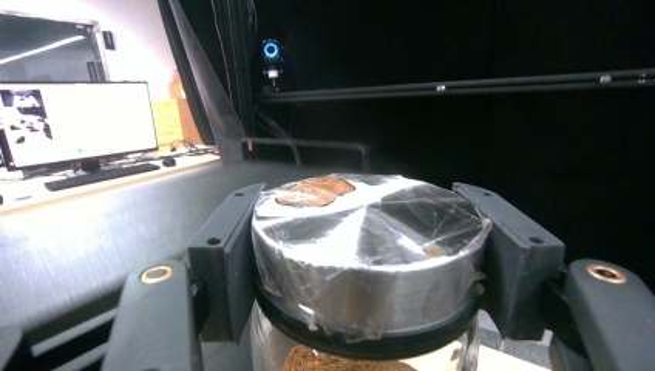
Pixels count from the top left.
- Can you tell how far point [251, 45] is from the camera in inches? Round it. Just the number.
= 57
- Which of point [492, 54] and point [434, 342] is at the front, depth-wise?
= point [434, 342]
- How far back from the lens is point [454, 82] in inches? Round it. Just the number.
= 39
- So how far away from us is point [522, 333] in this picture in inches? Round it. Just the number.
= 3
